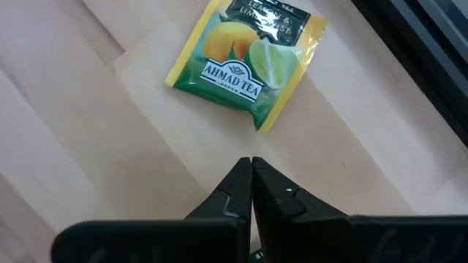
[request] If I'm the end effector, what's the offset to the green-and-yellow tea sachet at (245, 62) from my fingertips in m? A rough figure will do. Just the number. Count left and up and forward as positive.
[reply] [+0.00, +0.05, +0.04]
